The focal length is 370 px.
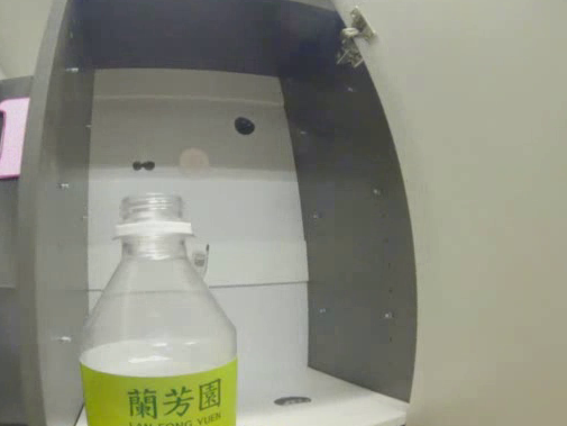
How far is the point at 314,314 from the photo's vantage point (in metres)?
0.584

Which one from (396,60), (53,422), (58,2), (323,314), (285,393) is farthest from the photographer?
(323,314)

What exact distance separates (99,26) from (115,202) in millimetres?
328

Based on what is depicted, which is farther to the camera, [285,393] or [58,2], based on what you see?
[285,393]

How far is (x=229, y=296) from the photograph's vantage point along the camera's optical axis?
547mm

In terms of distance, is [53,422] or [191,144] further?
[191,144]

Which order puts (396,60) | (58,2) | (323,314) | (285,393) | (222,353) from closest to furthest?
(222,353) → (58,2) → (396,60) → (285,393) → (323,314)

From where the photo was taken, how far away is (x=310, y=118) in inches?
23.98

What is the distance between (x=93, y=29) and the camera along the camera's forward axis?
0.437m

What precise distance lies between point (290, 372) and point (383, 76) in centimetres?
52.3

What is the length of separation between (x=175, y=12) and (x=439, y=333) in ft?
1.866

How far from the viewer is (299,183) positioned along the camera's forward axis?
65.4 centimetres

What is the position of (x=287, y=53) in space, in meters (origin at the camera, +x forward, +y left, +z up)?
(0.612, -0.032, 0.332)

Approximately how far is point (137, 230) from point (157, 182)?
465 mm

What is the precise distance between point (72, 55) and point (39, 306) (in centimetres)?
33.3

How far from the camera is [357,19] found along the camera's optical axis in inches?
16.70

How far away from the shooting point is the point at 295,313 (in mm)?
592

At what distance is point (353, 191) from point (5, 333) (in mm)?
831

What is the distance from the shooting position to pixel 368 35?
1.366ft

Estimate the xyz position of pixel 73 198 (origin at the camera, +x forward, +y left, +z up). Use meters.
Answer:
(0.367, 0.242, 0.024)

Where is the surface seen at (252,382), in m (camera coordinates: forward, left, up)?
(0.513, 0.033, -0.302)

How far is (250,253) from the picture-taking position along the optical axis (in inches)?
22.88

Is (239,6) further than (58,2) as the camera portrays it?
Yes
